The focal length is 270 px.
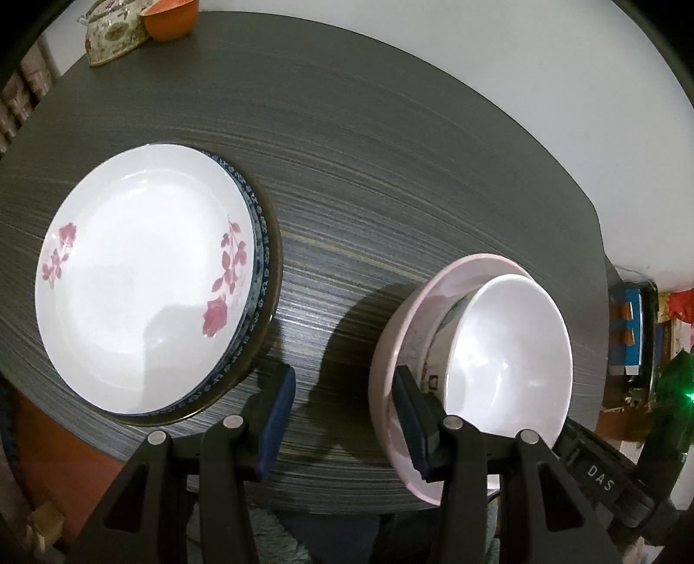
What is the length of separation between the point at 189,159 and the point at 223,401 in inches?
6.53

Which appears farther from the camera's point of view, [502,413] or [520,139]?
[520,139]

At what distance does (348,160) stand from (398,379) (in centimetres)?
18.1

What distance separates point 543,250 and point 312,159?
290 mm

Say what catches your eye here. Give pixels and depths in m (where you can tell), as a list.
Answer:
- orange cup [169,17]
- blue-rimmed plate [260,242]
- floral teapot [113,39]
- pink bowl [403,329]
- white bowl [507,360]: 0.152 m

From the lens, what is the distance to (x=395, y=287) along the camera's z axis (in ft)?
0.64

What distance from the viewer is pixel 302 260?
18.0 centimetres

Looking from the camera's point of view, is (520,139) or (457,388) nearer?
(457,388)

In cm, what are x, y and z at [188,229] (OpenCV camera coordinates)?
(-10.6, -4.5, 15.2)

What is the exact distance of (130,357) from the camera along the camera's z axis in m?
0.13

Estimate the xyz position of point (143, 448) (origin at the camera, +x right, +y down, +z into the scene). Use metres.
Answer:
(-0.063, 0.047, 0.054)

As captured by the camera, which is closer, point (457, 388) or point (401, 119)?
point (457, 388)

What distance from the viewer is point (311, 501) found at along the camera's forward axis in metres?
0.15

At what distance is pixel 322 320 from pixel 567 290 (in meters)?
0.34

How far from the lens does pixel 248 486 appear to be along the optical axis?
0.14 m

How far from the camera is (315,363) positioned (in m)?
0.17

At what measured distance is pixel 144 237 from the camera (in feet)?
0.47

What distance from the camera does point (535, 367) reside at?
5.52 inches
